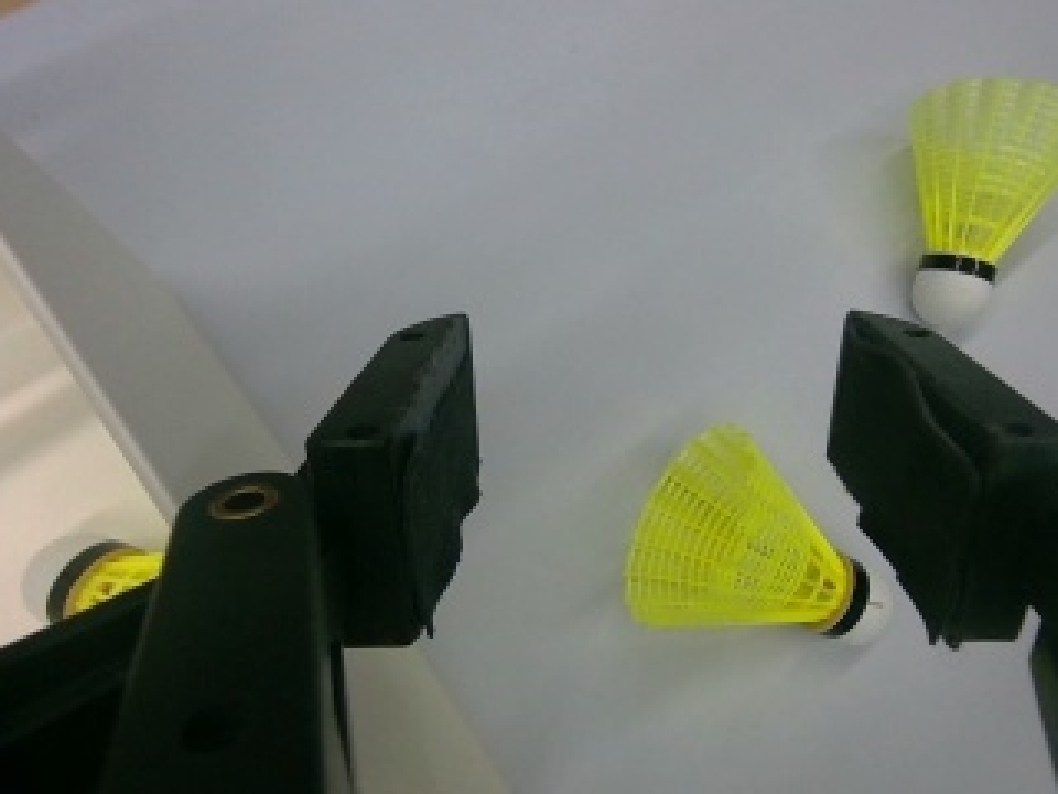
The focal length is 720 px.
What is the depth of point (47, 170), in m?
0.247
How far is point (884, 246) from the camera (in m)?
0.284
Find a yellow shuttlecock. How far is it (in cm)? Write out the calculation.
Location: (1003, 133)
Edge pixels: (913, 148), (1025, 224)
Apparent size = sqrt((1025 - 913)**2 + (224 - 148)**2) = 135 px
True size ~ 4.8 cm
Distance from the camera = focal length * true size / apparent size = 720 * 4.8 / 135 = 25.6 cm
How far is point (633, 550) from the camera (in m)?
0.238
